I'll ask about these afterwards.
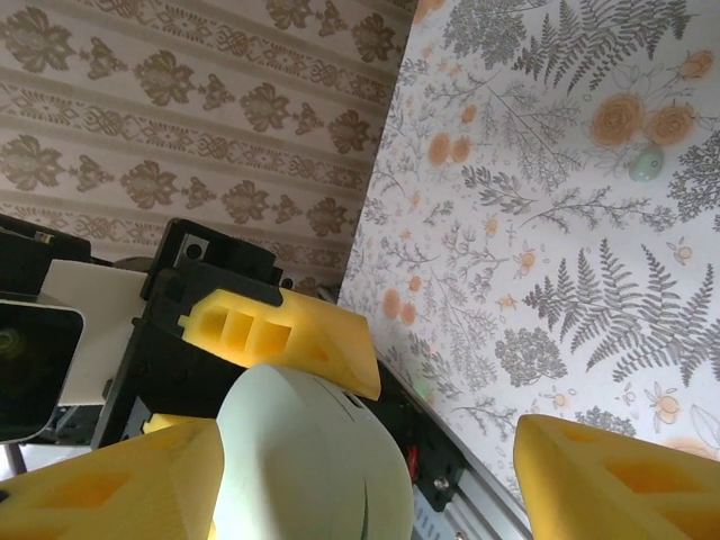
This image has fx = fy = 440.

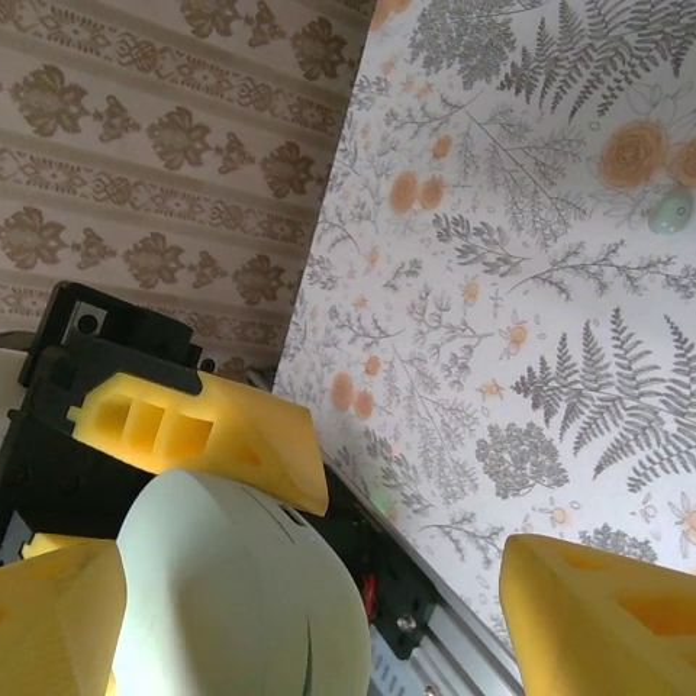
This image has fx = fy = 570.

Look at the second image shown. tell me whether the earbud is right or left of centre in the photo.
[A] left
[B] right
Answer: B
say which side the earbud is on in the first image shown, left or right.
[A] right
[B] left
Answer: A
